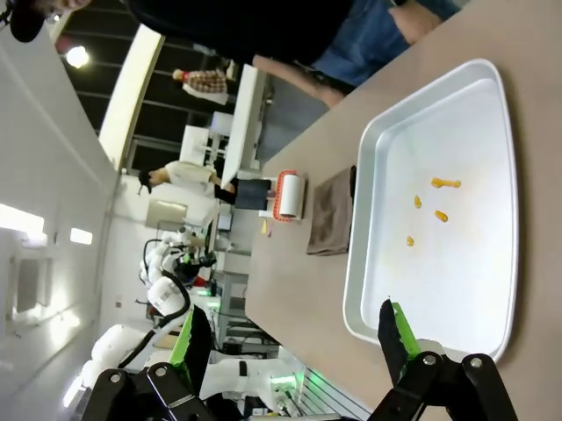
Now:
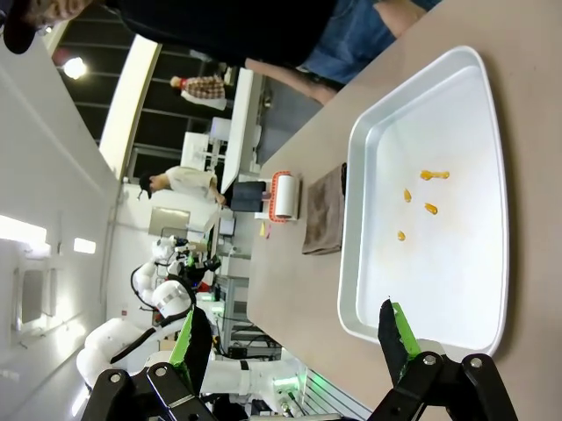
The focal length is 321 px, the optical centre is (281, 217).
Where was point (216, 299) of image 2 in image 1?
[212, 294]
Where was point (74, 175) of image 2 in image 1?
[73, 165]
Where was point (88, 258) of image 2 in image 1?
[84, 248]
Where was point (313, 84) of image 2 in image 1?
[319, 86]
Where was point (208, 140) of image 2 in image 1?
[208, 134]
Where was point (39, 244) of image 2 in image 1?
[36, 233]
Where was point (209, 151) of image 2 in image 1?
[209, 145]
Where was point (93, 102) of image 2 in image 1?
[94, 92]
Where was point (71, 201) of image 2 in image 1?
[69, 191]
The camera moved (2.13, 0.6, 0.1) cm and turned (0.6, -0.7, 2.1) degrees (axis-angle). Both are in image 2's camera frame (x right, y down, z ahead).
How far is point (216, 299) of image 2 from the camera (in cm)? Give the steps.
Same point in image 1: (212, 294)
Lens distortion: small
Without the rotation = (212, 294) rotated by (-0.6, 0.7, -2.1) degrees = (219, 300)
Disparity in x = 219 − 216 = 3 px, too small to triangulate
Depth by eye ≈ 262.2 cm
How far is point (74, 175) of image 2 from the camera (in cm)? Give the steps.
Same point in image 1: (73, 165)
Lens distortion: too large to triangulate
Depth by eye ≈ 332.9 cm
